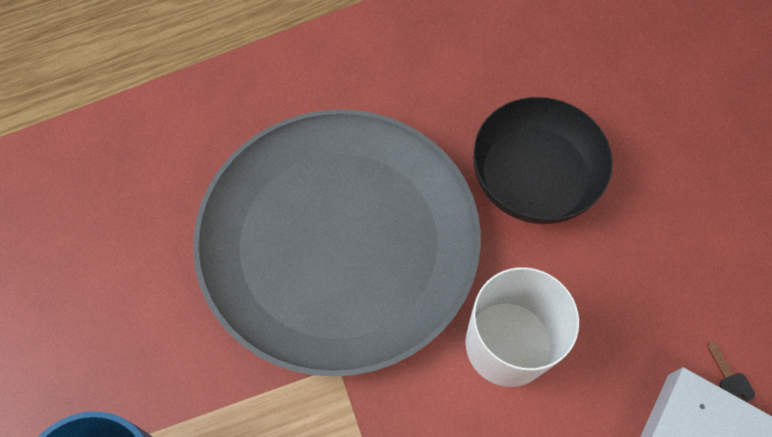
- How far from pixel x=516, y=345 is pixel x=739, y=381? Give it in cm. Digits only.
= 18
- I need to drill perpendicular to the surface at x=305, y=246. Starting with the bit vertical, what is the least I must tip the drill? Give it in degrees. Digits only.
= 0
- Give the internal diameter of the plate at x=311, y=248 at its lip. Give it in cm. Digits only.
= 23
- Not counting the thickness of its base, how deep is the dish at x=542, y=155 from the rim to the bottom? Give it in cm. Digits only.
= 3
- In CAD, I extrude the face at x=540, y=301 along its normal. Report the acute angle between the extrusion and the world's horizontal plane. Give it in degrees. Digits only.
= 2
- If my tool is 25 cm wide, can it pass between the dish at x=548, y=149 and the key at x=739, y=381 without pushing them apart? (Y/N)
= N
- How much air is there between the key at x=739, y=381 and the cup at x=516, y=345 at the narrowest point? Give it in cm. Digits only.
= 13
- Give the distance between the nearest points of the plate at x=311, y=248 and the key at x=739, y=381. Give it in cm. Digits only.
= 20
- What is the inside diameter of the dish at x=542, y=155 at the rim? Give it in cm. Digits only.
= 12
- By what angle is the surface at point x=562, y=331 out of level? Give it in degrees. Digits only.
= 88
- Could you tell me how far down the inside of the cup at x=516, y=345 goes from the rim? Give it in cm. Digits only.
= 8
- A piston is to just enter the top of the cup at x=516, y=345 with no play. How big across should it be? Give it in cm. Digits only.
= 7
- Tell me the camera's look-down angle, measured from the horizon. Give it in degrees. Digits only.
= 67
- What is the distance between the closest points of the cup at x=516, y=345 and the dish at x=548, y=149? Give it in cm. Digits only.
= 6
